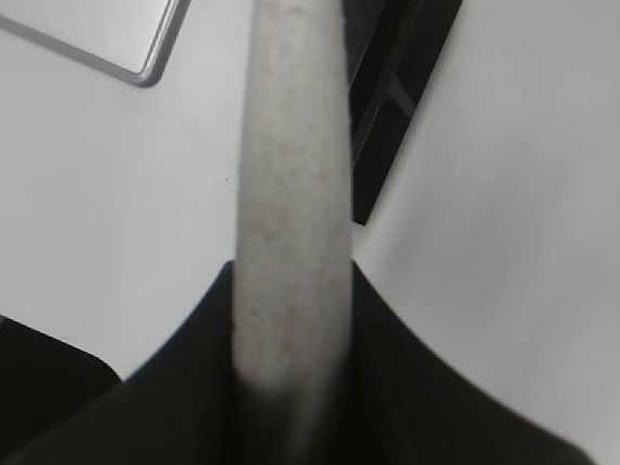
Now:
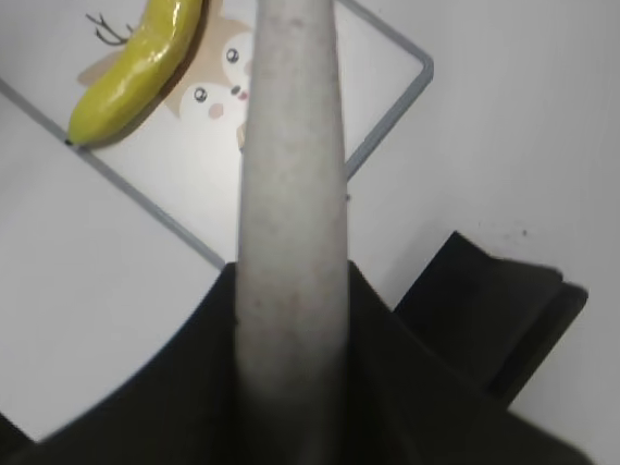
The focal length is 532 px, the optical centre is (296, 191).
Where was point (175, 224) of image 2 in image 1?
[40, 32]
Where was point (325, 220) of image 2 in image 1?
moved
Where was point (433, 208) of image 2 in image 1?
out of view
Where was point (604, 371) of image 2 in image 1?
[538, 64]
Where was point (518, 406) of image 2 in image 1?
[453, 127]
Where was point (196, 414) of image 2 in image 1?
on the gripper
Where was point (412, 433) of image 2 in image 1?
on the gripper
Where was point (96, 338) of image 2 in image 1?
out of view
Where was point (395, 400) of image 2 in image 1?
on the gripper
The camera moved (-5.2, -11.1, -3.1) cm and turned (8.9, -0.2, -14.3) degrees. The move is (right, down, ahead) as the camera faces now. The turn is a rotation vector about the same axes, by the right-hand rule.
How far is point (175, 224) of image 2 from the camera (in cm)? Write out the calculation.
Same point in image 1: (40, 32)
Lens distortion: small
Without the rotation = (40, 32) rotated by (-8.9, 0.2, 14.3) degrees = (88, 63)
Shift in y = 63 − 224 = -161 px
Pixels from centre = 63 − 191 = -128 px
Depth = (focal length × move down − pixels from centre × move ahead) ÷ shift = (532 × (-11.1) − (-128) × (-3.1)) ÷ (-161) = (-5905.2 − 396.8) ÷ (-161) = -6302 ÷ (-161) = 39.1 cm
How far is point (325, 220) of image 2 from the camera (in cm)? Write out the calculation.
Same point in image 1: it moved, so can't triangulate
Estimated depth ≈ 7.9 cm
